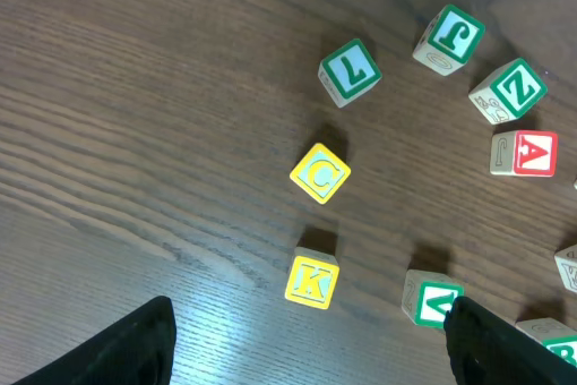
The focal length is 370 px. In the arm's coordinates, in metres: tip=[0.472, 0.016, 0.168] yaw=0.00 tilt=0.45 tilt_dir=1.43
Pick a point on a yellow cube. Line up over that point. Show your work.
Yellow cube: at (319, 174)
Where the gripper would land: (291, 232)
Error right in the image ≈ 0.017 m
Error up in the image ≈ 0.041 m
Image right, in the arm's axes = (cos(yaw), sin(yaw)) = (cos(0.00), sin(0.00)) = (1.000, 0.000)
Image up, in the arm's axes = (-sin(yaw), cos(yaw)) = (0.000, 1.000)
Move = error right · image right + error up · image up = 0.017 · (1.000, 0.000) + 0.041 · (0.000, 1.000) = (0.017, 0.041) m
Goal = tip + move = (0.472, 0.016) + (0.017, 0.041) = (0.489, 0.057) m
Length of the move = √(0.017² + 0.041²) = 0.044 m
Lined up before the move (within 0.02 m)? 0.044 ≥ 0.02, so no
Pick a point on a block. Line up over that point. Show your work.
Block: at (447, 44)
Where the gripper would land: (291, 232)
Error right in the image ≈ 0.100 m
Error up in the image ≈ 0.127 m
Image right, in the arm's axes = (cos(yaw), sin(yaw)) = (cos(0.00), sin(0.00)) = (1.000, 0.000)
Image up, in the arm's axes = (-sin(yaw), cos(yaw)) = (0.000, 1.000)
Move = error right · image right + error up · image up = 0.100 · (1.000, 0.000) + 0.127 · (0.000, 1.000) = (0.100, 0.127) m
Goal = tip + move = (0.472, 0.016) + (0.100, 0.127) = (0.572, 0.143) m
Length of the move = √(0.100² + 0.127²) = 0.162 m
Lined up before the move (within 0.02 m)? 0.162 ≥ 0.02, so no
